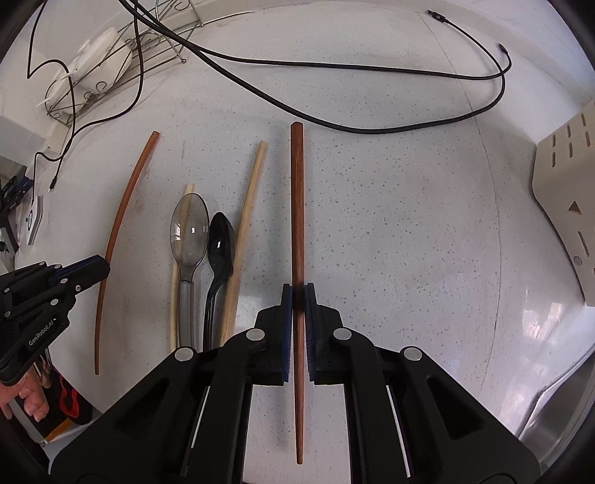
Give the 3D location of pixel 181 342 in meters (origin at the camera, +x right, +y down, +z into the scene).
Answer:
(-0.084, 0.079, 0.139)

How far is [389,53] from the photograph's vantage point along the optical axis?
0.15 metres

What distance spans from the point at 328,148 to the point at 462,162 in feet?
0.34

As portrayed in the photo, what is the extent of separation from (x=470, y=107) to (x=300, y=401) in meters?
0.28

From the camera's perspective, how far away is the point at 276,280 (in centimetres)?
14.2

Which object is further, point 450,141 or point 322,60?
point 322,60

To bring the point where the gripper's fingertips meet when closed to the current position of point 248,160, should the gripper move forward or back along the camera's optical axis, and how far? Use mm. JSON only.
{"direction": "forward", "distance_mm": 26}

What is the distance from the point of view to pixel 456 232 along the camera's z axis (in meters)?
0.13

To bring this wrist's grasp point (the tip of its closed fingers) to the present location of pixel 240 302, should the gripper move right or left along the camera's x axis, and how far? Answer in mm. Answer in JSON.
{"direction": "left", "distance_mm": 38}

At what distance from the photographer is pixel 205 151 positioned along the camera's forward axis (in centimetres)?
16.3

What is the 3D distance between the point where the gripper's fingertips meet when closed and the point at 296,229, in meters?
0.04

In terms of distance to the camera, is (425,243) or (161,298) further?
(161,298)

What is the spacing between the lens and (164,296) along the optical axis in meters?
0.15

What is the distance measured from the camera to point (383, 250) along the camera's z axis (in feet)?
0.44

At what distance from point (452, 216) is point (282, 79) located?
171 mm

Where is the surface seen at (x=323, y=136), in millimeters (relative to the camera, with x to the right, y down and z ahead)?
(20, -70, 150)

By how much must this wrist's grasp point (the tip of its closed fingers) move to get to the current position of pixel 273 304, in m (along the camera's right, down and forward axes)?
(-0.015, 0.007, 0.011)

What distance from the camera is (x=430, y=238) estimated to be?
131 millimetres

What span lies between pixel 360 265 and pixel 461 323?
0.09m

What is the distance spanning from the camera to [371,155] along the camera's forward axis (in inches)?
5.63

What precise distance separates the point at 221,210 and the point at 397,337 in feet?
0.48

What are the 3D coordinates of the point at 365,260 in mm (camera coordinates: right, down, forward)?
(43, 15, 136)

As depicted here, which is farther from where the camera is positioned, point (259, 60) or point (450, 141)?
point (259, 60)

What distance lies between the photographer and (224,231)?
0.14 m

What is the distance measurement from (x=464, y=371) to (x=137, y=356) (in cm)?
27.5
